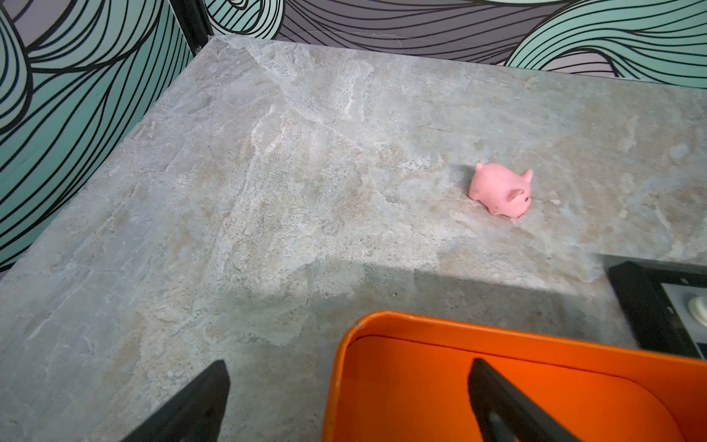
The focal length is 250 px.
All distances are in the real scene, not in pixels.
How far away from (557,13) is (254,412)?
1.641 ft

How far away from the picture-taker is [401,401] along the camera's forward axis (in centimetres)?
13.2

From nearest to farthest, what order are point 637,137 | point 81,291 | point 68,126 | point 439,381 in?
point 439,381 → point 81,291 → point 68,126 → point 637,137

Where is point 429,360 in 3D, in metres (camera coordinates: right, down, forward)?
(0.046, 0.071, 0.143)

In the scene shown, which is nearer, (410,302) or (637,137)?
(410,302)

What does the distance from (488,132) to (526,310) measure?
0.17 meters

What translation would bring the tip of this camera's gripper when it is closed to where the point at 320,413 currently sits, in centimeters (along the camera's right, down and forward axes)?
(-1.4, 4.0, 3.7)

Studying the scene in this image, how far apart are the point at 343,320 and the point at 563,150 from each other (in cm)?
26.5

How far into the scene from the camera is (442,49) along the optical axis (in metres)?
0.35

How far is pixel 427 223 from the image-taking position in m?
0.20

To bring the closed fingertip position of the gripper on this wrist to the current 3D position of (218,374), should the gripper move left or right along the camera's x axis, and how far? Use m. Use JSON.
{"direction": "left", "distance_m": 0.044}

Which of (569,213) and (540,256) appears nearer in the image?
(540,256)

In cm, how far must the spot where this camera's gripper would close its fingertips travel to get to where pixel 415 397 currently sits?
6.4

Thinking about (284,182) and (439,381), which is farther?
(284,182)

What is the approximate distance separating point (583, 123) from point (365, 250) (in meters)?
0.28

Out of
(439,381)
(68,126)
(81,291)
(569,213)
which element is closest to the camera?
(439,381)

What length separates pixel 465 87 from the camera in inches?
11.63

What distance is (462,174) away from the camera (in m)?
0.22

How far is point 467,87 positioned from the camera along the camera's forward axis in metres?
0.30

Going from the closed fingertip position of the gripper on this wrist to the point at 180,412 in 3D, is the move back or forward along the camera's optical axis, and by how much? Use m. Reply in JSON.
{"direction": "back", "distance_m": 0.027}

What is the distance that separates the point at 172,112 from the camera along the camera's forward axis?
251 mm

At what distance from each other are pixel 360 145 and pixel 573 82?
29.7 centimetres

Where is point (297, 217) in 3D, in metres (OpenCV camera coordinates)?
(-0.040, -0.007, 0.193)

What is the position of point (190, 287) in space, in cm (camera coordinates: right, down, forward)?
(-10.3, 3.6, 16.2)

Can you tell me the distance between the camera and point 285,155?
227 millimetres

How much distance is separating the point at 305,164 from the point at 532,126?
24.1cm

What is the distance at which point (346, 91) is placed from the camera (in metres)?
0.28
